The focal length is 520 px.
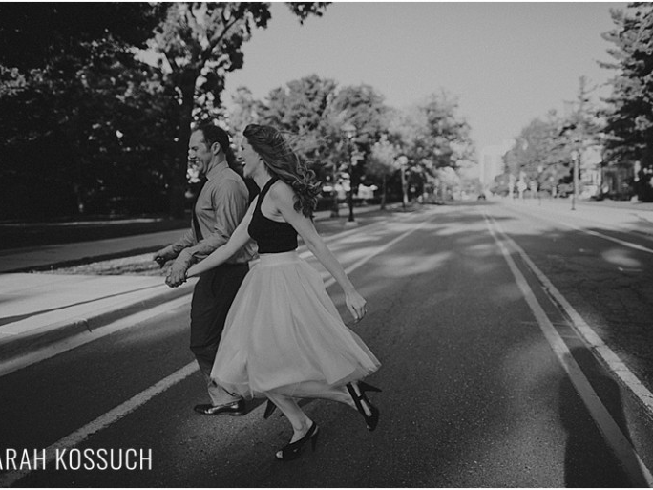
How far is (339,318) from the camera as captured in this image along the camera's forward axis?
3354mm

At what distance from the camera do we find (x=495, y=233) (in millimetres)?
20161

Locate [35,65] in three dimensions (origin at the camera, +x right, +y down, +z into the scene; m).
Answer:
(-8.22, -5.08, 14.64)

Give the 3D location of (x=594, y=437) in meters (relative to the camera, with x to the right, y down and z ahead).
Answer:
(1.76, 1.27, 3.42)

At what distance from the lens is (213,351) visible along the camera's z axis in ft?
12.8

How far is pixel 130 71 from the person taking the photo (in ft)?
113

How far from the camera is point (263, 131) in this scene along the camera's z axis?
3244 mm

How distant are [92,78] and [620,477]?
35.7m

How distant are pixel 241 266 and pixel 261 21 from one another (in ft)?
76.6

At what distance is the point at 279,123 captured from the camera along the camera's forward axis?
40011mm

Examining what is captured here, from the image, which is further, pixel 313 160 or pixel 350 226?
pixel 313 160

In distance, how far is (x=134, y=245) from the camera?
637 inches

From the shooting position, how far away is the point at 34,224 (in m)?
26.4

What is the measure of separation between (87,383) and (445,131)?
56.3 m

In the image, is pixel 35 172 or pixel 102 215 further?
pixel 102 215

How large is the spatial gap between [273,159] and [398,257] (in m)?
10.2

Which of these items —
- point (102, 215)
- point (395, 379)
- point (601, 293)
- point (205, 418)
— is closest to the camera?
point (205, 418)

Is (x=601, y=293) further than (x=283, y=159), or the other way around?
(x=601, y=293)

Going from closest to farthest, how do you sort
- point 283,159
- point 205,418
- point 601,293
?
point 283,159, point 205,418, point 601,293

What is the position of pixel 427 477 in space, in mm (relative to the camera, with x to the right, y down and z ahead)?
(576, 1327, 2974)

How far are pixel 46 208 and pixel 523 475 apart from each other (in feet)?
126

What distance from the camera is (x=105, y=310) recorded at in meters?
6.79

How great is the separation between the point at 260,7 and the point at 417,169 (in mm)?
34709
